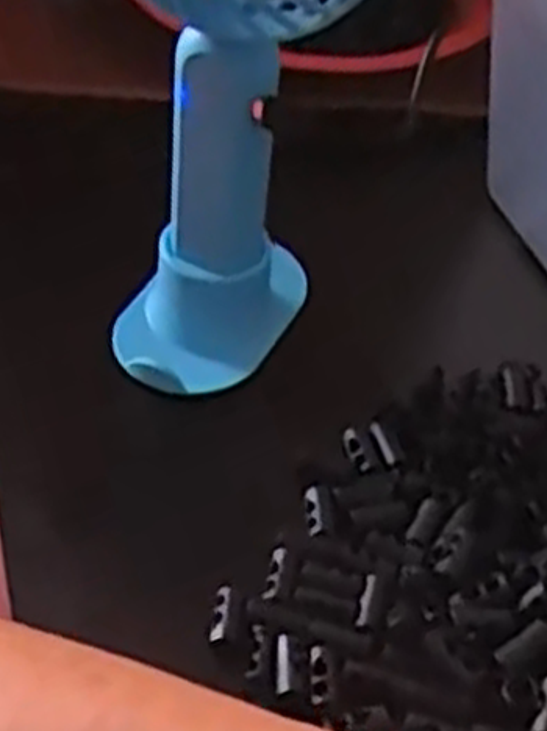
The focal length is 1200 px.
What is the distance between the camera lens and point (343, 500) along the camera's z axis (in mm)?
377

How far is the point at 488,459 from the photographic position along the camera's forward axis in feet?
1.263

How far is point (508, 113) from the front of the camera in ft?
1.608

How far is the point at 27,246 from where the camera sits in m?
0.542

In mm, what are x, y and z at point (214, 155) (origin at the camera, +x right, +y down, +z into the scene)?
(-19, -68, 389)

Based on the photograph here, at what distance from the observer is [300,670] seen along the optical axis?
33.5 cm

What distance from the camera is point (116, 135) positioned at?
0.528 metres

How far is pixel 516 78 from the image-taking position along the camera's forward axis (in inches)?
18.88

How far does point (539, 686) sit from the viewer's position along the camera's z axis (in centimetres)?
32.4

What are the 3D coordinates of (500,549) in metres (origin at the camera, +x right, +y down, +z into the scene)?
(0.068, 0.055, 0.362)

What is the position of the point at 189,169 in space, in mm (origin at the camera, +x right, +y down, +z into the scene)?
(-28, -64, 396)

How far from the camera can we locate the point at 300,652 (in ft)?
1.107
